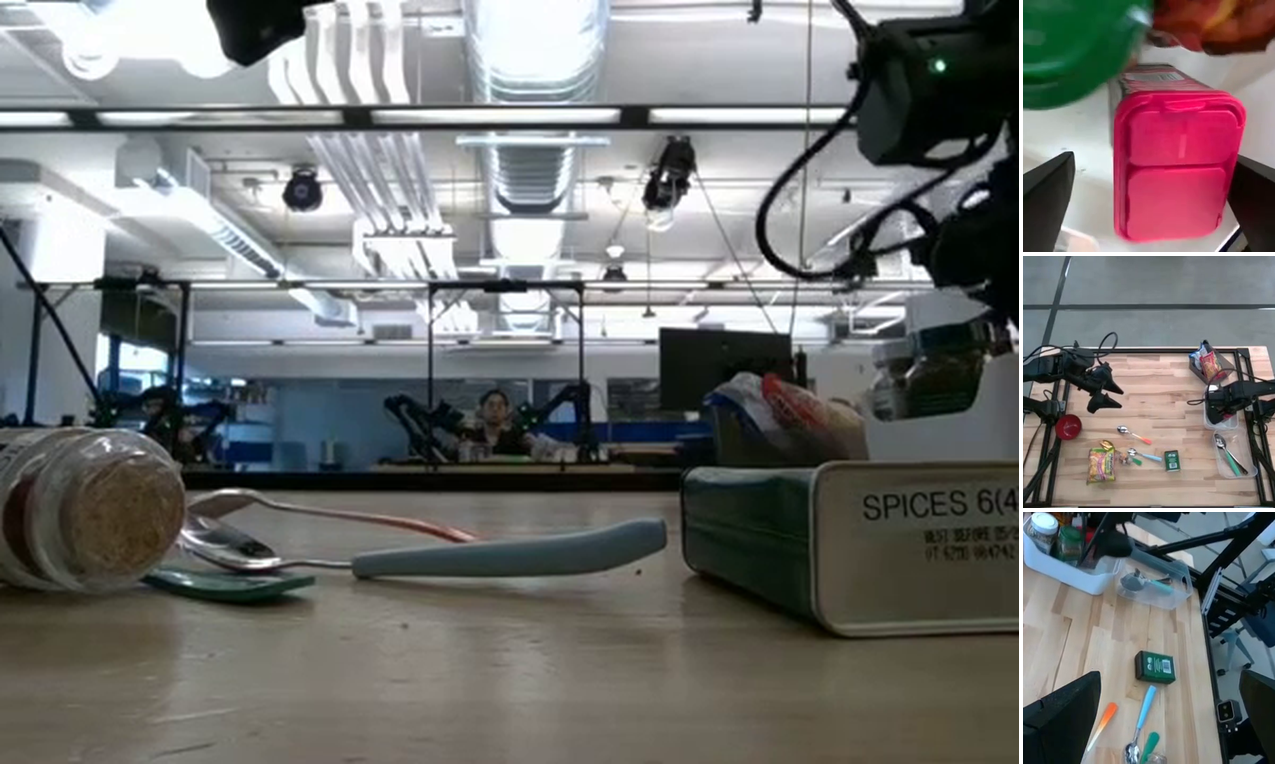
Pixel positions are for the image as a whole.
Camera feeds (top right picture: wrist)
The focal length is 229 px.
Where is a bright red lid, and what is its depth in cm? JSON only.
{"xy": [1176, 161], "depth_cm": 8.1}
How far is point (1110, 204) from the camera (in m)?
0.192
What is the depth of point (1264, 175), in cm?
8.1
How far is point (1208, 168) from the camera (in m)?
0.083
